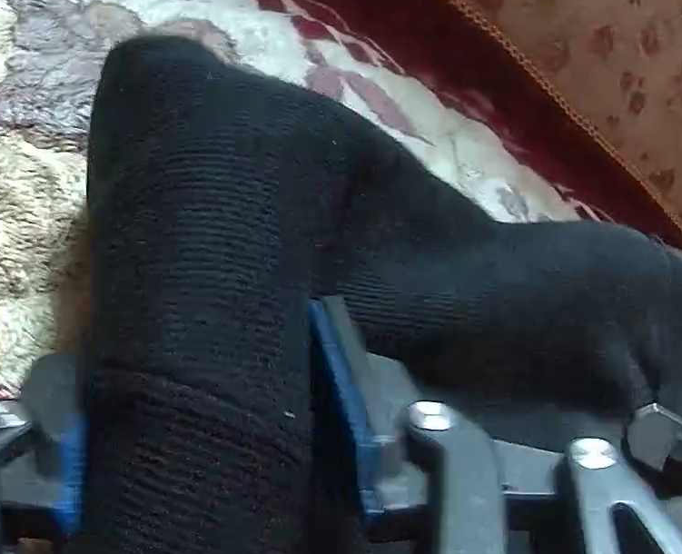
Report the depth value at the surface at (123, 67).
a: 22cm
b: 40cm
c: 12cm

c

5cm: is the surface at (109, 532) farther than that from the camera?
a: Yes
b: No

a

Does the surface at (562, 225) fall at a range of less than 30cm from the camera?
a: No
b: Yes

b

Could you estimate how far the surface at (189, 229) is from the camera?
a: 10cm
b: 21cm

a

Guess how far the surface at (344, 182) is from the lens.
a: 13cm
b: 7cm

a

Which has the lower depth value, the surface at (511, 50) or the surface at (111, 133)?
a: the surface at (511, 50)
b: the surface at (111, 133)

b

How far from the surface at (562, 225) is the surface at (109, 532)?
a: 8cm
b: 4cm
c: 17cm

c

